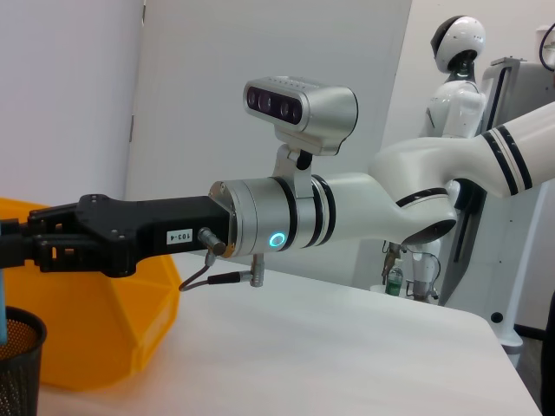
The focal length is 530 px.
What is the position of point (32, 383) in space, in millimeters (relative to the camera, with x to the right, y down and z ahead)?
(-144, 105, 322)

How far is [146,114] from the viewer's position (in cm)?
87.1

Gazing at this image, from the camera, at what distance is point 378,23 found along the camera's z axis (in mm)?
790

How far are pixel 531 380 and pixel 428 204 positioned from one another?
7.048ft

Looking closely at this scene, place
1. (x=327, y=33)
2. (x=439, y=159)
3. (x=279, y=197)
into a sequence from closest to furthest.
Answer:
(x=279, y=197) < (x=439, y=159) < (x=327, y=33)

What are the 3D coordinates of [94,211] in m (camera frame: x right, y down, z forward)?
(-0.128, 0.001, 0.386)

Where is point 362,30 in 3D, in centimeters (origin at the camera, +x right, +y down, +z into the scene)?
(13.5, -26.9, 79.5)

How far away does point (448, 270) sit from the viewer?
6.631 ft

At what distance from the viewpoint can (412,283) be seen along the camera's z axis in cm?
194.2

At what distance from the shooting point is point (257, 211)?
16.77 inches

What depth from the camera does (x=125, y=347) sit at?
1.393ft

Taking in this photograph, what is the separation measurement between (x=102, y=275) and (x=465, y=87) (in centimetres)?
170.1

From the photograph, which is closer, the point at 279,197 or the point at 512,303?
the point at 279,197

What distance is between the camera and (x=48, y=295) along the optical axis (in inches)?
16.57

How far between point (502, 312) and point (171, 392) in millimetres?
1825

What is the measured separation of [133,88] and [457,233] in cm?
148.6

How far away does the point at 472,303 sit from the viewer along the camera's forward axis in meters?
2.027

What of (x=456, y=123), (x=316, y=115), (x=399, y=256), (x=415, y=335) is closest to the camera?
(x=316, y=115)

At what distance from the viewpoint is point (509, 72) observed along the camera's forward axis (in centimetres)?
189.0

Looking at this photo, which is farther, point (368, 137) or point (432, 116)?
point (432, 116)

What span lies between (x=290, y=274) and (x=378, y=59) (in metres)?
0.355

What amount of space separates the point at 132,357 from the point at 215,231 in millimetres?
123
